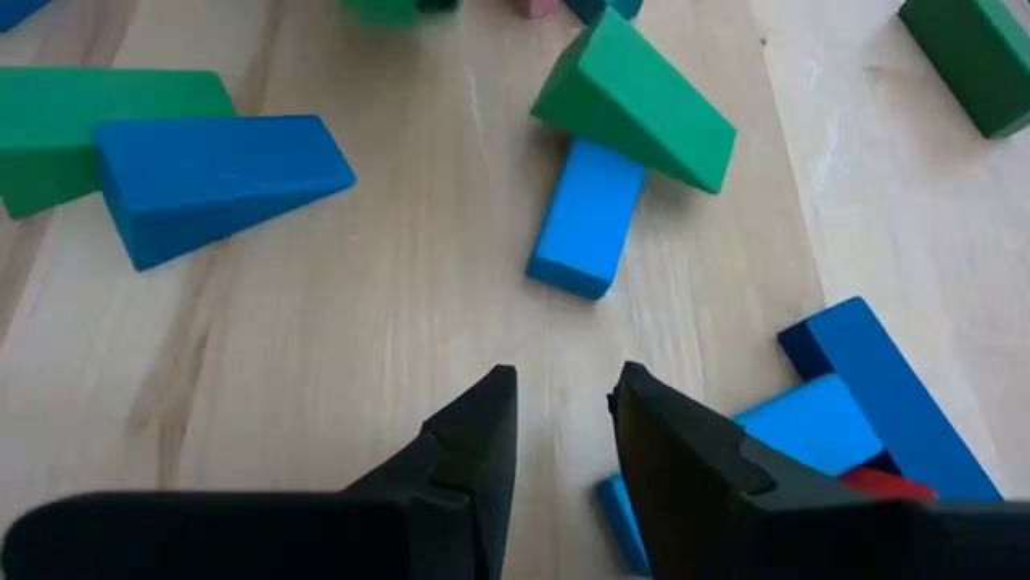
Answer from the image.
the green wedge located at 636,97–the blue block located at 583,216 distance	1.5 inches.
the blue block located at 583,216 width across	1.0 inches.
